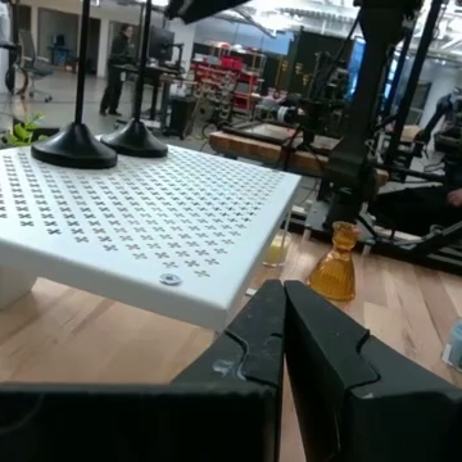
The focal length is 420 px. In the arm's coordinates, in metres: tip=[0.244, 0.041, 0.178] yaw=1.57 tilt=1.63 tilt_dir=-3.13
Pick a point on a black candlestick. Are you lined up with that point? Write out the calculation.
Black candlestick: at (71, 149)
Spot straight below the gripper: below the image
Offset right in the image ≈ -0.149 m
Offset up in the image ≈ 0.233 m
Image right, in the arm's axes = (cos(yaw), sin(yaw)) = (cos(1.57), sin(1.57)) = (0.001, 1.000)
Image up, in the arm's axes = (-sin(yaw), cos(yaw)) = (-1.000, 0.001)
Move = offset right × image right + offset up × image up = -0.149 × (0.001, 1.000) + 0.233 × (-1.000, 0.001) = (-0.233, -0.149) m
New position = tip + move = (0.244, 0.041) + (-0.233, -0.149) = (0.011, -0.108) m
Length of the move = √((-0.233)² + (-0.149)²) = 0.277 m
Lined up (within 0.02 m)? 0.277 ≥ 0.02, so no
